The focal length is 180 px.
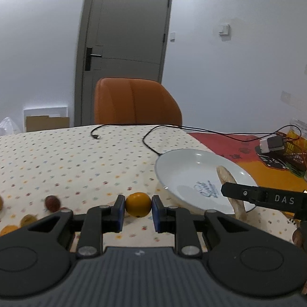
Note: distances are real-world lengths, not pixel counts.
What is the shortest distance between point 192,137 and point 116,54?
1351mm

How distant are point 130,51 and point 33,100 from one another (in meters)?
1.05

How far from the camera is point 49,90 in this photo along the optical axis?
136.8cm

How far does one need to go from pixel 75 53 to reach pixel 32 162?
1.45 meters

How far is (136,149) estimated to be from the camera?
443mm

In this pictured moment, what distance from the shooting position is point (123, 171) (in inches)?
13.52

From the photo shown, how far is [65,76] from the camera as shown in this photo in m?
1.38

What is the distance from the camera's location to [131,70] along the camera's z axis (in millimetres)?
1618

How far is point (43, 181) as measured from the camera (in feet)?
0.89

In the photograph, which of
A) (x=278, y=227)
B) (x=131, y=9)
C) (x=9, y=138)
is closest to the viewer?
(x=278, y=227)

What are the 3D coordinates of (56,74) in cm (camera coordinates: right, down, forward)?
(-88.4, -74.2, 133.2)

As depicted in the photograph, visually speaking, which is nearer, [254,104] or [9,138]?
[9,138]

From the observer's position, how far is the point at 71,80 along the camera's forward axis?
1.42 m

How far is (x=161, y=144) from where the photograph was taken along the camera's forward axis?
48.9 centimetres

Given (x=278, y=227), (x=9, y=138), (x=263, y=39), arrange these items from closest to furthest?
1. (x=278, y=227)
2. (x=9, y=138)
3. (x=263, y=39)

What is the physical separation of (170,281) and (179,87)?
1.64 m

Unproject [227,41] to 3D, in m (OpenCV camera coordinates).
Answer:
(0.512, -0.747, 0.923)

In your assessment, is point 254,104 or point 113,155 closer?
point 113,155

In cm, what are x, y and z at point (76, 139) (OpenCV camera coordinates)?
(-20.7, -3.9, 44.7)

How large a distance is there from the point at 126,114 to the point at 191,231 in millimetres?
694

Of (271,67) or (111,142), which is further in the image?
(271,67)

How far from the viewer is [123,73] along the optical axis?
159.9 cm

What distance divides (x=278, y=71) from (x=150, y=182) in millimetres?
879
